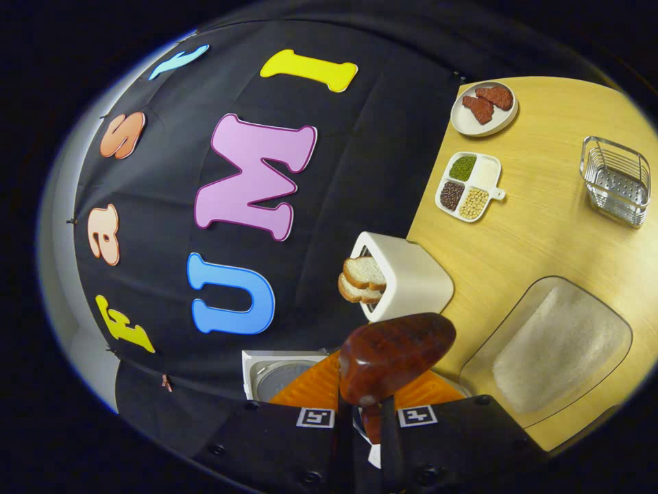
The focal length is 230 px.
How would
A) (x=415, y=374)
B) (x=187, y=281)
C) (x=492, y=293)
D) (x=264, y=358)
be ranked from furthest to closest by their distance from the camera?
(x=187, y=281) → (x=264, y=358) → (x=492, y=293) → (x=415, y=374)

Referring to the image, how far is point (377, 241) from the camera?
43.9cm

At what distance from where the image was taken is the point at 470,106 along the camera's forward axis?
33.6cm

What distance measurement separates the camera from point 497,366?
0.22 m

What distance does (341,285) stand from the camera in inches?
16.13

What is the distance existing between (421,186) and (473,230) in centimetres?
34.6

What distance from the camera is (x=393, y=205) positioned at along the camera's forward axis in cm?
66.0

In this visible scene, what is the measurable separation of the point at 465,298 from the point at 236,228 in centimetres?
61.2

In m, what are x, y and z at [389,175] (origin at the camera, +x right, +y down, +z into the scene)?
(0.178, -0.250, 0.621)

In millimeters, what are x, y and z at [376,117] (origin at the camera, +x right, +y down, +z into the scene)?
(125, -444, 545)

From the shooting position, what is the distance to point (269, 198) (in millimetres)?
590

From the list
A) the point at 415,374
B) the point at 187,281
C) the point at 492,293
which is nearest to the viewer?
the point at 415,374

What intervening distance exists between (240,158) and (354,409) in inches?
25.21

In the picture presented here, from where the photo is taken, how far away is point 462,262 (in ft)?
1.24

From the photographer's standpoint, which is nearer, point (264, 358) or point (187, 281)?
point (264, 358)

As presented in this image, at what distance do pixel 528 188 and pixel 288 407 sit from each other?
426 millimetres

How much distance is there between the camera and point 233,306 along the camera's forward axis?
67.4cm

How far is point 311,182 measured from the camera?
59.6 cm

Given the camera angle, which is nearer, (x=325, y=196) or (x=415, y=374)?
(x=415, y=374)

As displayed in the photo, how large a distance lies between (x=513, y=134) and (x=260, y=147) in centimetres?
60.9

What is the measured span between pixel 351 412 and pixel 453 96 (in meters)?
0.97

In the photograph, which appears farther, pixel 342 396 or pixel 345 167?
pixel 345 167

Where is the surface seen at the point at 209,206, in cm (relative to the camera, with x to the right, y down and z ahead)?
(-35.1, -13.3, 56.0)
